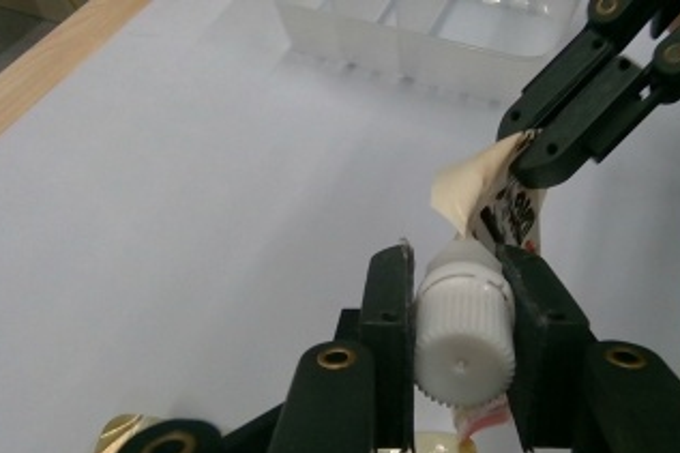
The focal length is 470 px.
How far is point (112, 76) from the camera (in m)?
0.381
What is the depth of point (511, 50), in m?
0.386
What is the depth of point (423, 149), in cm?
33.6
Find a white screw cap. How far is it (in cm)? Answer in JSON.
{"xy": [464, 318], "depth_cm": 8.4}
